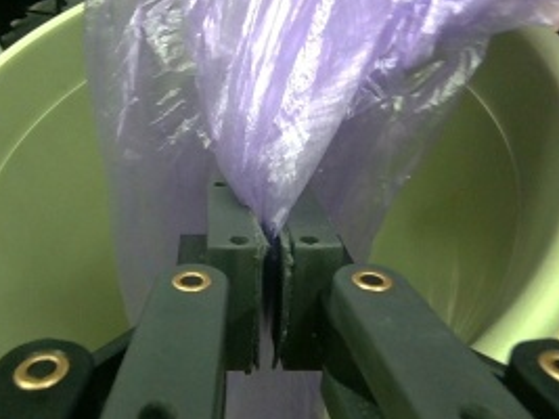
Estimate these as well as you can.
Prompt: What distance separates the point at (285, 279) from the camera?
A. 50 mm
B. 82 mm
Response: B

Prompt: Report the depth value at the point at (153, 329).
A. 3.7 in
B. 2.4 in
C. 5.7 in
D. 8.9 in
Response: B

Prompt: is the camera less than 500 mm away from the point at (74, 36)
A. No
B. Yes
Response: B

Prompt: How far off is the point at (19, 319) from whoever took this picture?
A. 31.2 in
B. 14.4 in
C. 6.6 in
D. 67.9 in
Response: C

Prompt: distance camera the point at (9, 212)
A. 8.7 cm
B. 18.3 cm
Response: B

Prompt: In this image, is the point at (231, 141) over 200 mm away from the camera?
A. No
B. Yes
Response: A

